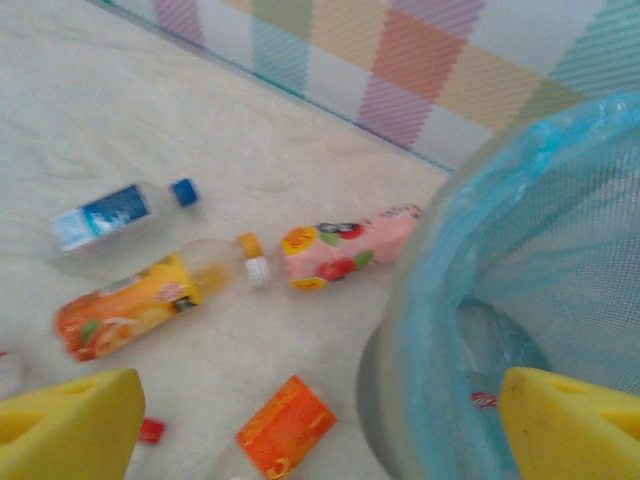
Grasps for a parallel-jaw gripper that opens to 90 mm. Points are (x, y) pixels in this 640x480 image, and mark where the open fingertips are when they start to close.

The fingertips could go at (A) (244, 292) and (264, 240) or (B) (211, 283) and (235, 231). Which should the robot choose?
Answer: A

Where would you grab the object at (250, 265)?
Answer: [[237, 271], [273, 259]]

